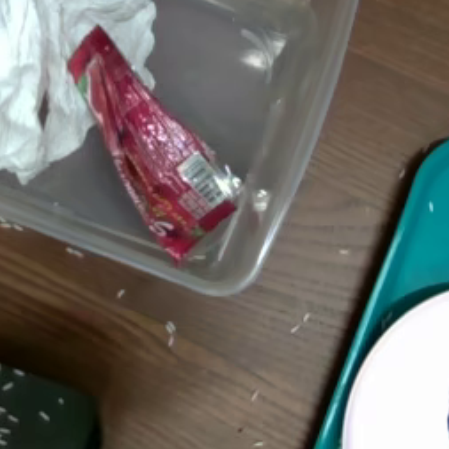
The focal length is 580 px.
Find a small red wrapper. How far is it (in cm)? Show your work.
Location: (180, 187)
Endpoints: (67, 65), (213, 228)
Apparent size = √((213 - 67)² + (228 - 65)²) = 219 px
Real size ≈ 12.9 cm
Depth = focal length · real size / apparent size = 580 · 12.9 / 219 = 34.2 cm
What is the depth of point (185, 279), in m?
0.327
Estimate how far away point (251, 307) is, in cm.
35.3
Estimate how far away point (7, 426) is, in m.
0.337
